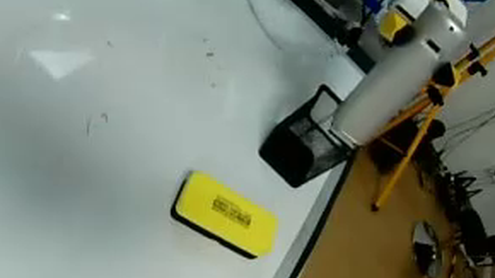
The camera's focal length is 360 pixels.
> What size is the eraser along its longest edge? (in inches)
about 4.6 inches
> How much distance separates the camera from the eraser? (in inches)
about 14.3 inches
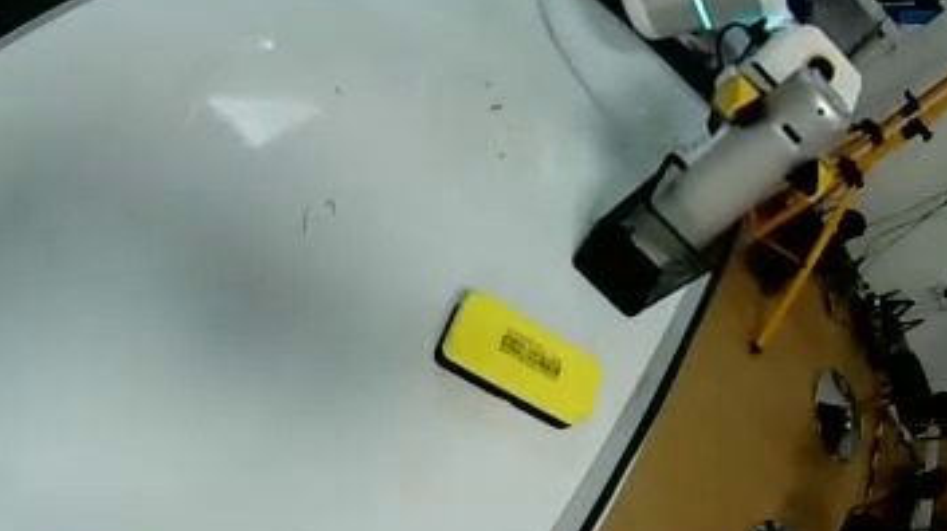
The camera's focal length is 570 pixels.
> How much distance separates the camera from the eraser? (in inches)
about 14.3 inches
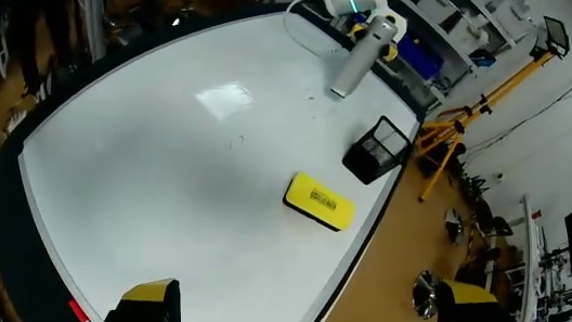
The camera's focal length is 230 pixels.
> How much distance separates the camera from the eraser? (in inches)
about 13.7 inches
